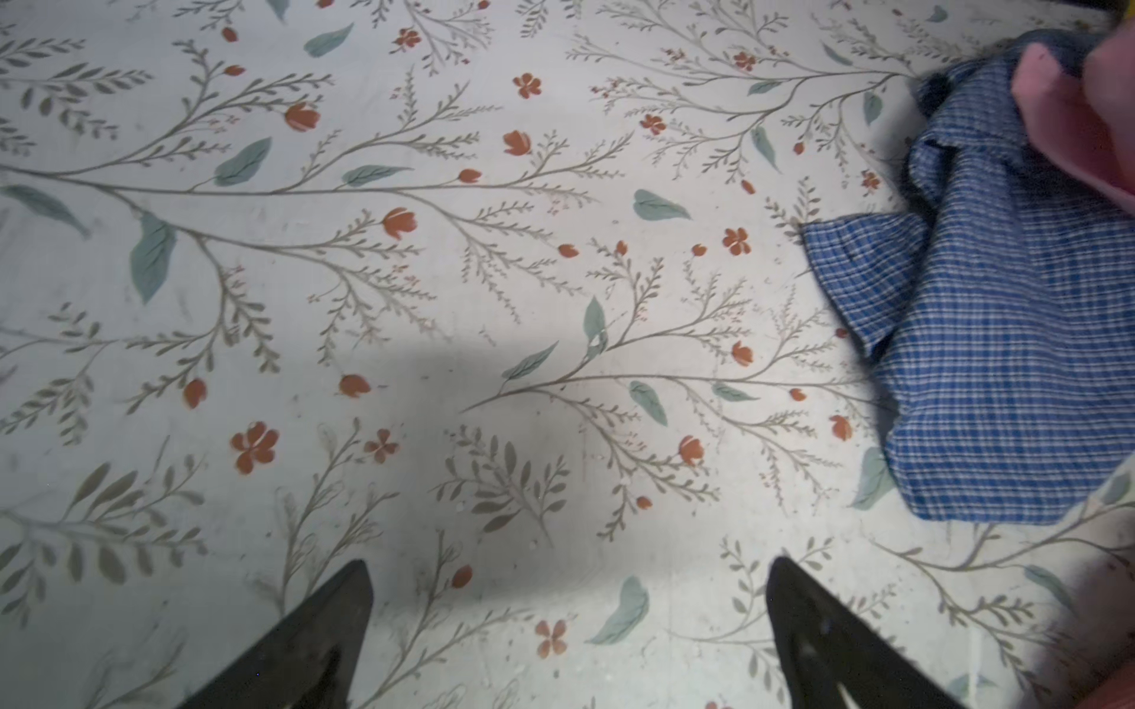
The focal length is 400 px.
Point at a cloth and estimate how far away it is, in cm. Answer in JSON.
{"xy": [983, 289], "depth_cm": 19.6}
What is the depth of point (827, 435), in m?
0.187
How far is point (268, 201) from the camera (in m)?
0.181
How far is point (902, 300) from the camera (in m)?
0.202
